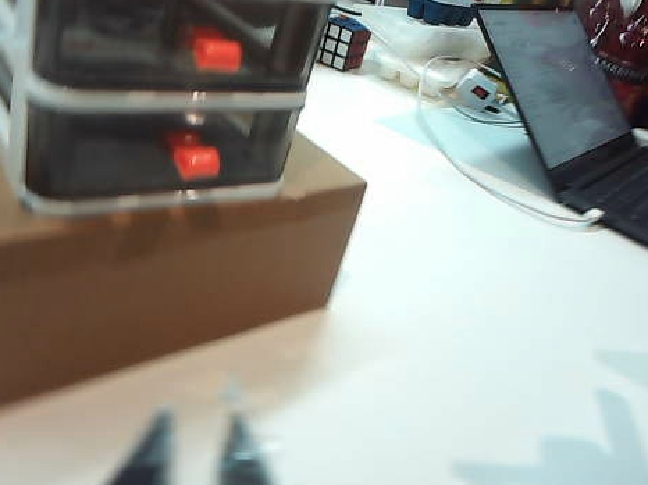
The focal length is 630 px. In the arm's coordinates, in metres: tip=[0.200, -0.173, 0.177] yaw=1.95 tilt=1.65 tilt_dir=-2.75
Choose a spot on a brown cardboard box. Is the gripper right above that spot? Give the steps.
Brown cardboard box: at (9, 303)
Going straight down, the gripper lands: below the image
Gap right in the image ≈ -0.080 m
Gap up in the image ≈ 0.148 m
Image right, in the arm's axes = (cos(yaw), sin(yaw)) = (cos(1.95), sin(1.95)) = (-0.370, 0.929)
Image up, in the arm's axes = (-sin(yaw), cos(yaw)) = (-0.929, -0.370)
Move = gap right × image right + gap up × image up = -0.080 × (-0.370, 0.929) + 0.148 × (-0.929, -0.370) = (-0.108, -0.129) m
Goal = tip + move = (0.200, -0.173) + (-0.108, -0.129) = (0.092, -0.302) m
Length of the move = √((-0.108)² + (-0.129)²) = 0.168 m
Lined up (within 0.02 m)? 0.168 ≥ 0.02, so no
